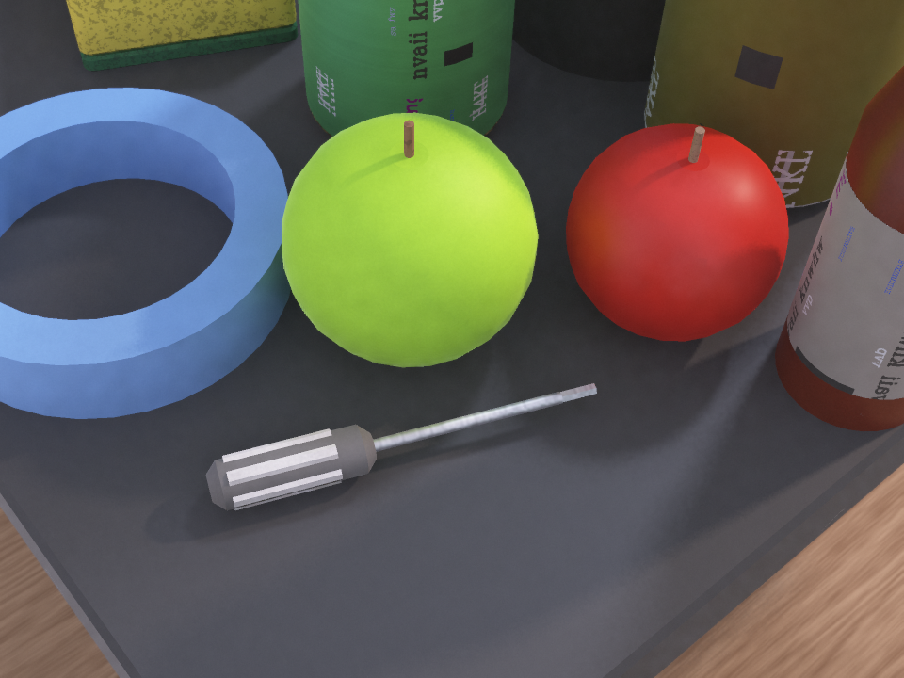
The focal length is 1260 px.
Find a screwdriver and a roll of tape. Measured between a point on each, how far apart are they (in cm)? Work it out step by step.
Screwdriver: at (336, 455), depth ≈ 31.5 cm
Roll of tape: at (173, 328), depth ≈ 32.5 cm
Gap in the image plane ≈ 5.4 cm
Depth gap = 32.5 - 31.5 = 1.0 cm
Straight-line distance = sqrt(gap in the image plane^2 + depth gap^2) = sqrt(5.4^2 + 1.0^2) = 5.5 cm
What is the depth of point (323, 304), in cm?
31.6
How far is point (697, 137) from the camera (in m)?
0.32
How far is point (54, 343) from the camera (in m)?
0.32
